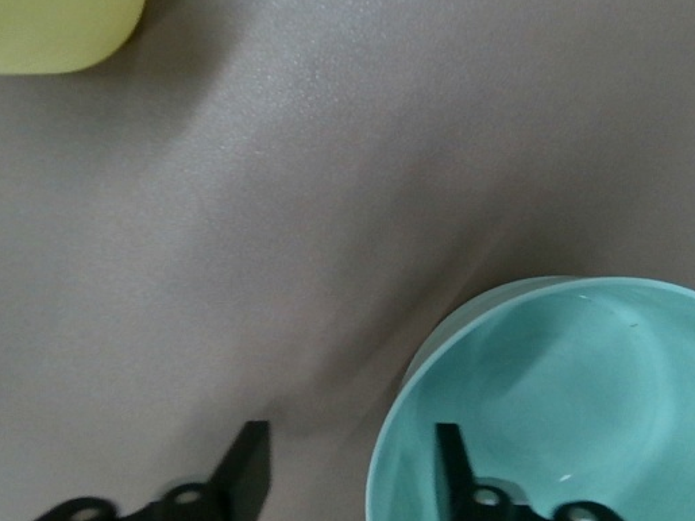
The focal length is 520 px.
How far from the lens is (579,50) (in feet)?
0.49

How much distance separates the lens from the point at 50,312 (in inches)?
6.75

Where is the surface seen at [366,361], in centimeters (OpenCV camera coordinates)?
(0.6, 3.3, 17.3)

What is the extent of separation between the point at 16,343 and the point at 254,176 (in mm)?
94

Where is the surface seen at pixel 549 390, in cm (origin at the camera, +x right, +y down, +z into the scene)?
(6.9, 4.4, 17.4)

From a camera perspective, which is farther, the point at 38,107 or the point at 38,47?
the point at 38,107

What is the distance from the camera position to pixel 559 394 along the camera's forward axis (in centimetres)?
17.4

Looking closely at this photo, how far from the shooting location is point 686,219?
6.34 inches

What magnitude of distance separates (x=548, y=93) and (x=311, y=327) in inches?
4.09

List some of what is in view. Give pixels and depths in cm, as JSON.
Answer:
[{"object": "bowl", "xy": [625, 409], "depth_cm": 17.6}]

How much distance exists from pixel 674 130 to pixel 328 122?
10.8 cm

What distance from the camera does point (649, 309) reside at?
15.9 centimetres

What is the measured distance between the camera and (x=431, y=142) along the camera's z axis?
15.7 centimetres

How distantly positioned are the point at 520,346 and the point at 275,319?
0.265ft

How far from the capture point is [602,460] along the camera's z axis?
180 mm

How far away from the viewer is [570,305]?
0.17m

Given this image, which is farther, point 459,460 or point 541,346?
point 541,346

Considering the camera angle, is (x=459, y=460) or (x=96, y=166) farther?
(x=96, y=166)
